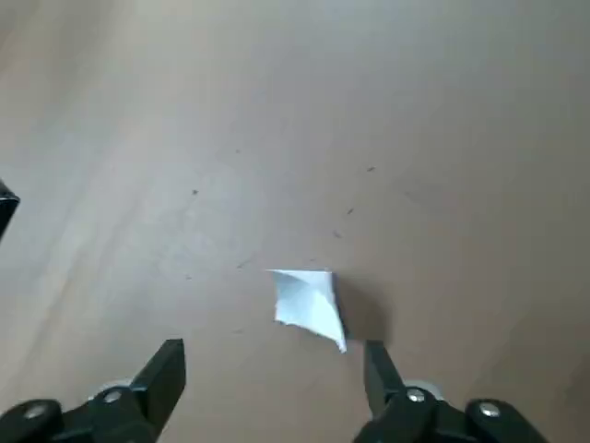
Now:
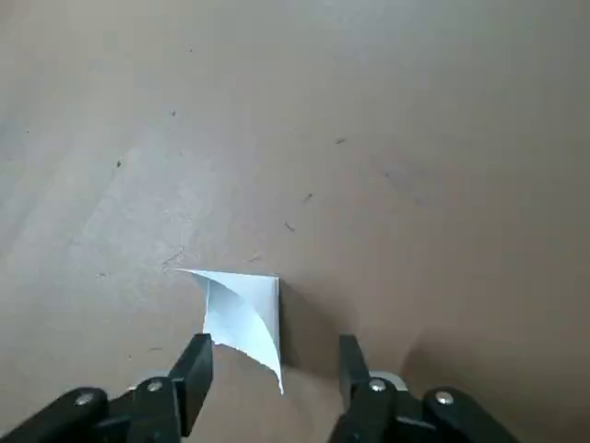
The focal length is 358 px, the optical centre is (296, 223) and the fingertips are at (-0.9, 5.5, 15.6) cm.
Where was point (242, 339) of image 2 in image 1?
[308, 319]
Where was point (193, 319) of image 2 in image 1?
[266, 306]
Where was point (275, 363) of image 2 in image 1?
[336, 333]
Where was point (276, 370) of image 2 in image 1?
[337, 339]
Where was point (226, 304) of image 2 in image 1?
[294, 293]
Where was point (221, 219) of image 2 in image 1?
[282, 230]
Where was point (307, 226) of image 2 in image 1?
[350, 233]
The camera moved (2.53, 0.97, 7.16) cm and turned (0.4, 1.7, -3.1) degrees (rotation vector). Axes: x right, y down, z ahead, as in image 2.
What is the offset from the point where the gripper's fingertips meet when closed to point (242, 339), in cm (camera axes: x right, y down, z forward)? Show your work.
In image 1: (308, 319)
Lens distortion: small
With the camera's turn undone = (308, 319) rotated by (-0.4, -1.7, 3.1) degrees = (292, 322)
Parallax in x = 292 - 242 = 50 px
Pixels from centre = 292 - 296 = -4 px
Depth = (focal length * move right - pixels from centre * move ahead) / parallax = (358 * 2.53 - (-4) * 7.16) / 50 = (905.74 - (-28.64)) / 50 = 934.38 / 50 = 18.7 cm
Right of the camera = (x - centre x) * depth / focal length = (242 - 296) * 18.7 / 358 = -2.8 cm
Down from the camera = (y - centre y) * depth / focal length = (339 - 223) * 18.7 / 358 = 6.1 cm
Offset = (right, down, depth) - fingertips = (-2.8, 6.1, 18.7) - (-0.9, 5.5, 15.6) = (-1.9, 0.6, 3.1) cm
Is that point where the fingertips would close? no
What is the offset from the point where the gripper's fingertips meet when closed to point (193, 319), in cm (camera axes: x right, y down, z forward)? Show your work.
In image 1: (266, 306)
Lens distortion: small
With the camera's turn undone = (266, 306) rotated by (-0.4, -1.7, 3.1) degrees = (251, 307)
Parallax in x = 251 - 193 = 58 px
Pixels from centre = 251 - 296 = -45 px
Depth = (focal length * move right - pixels from centre * move ahead) / parallax = (358 * 2.53 - (-45) * 7.16) / 58 = (905.74 - (-322.2)) / 58 = 1227.94 / 58 = 21.2 cm
Right of the camera = (x - centre x) * depth / focal length = (193 - 296) * 21.2 / 358 = -6.1 cm
Down from the camera = (y - centre y) * depth / focal length = (319 - 223) * 21.2 / 358 = 5.7 cm
Offset = (right, down, depth) - fingertips = (-6.1, 5.7, 21.2) - (-0.9, 5.5, 15.6) = (-5.2, 0.2, 5.6) cm
Is that point where the fingertips would close? no
